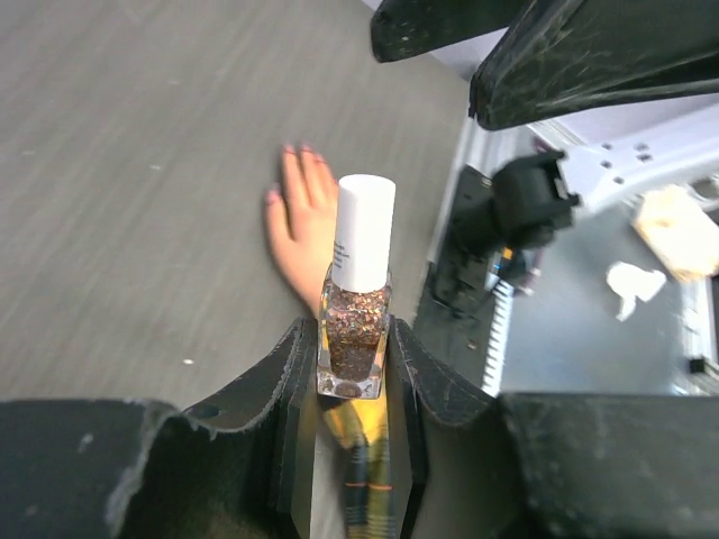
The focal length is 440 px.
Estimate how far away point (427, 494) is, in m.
0.06
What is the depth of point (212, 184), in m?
0.41
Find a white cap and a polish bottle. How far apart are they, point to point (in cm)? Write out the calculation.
White cap: at (365, 202), depth: about 11.1 cm
Polish bottle: at (357, 281), depth: about 12.1 cm
Difference across the image: about 2.0 cm
Depth difference = 12.1 - 11.1 = 1.0 cm
Total distance = sqrt(difference across the image^2 + depth difference^2) = sqrt(2.0^2 + 1.0^2) = 2.2 cm
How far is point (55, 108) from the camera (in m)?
0.36
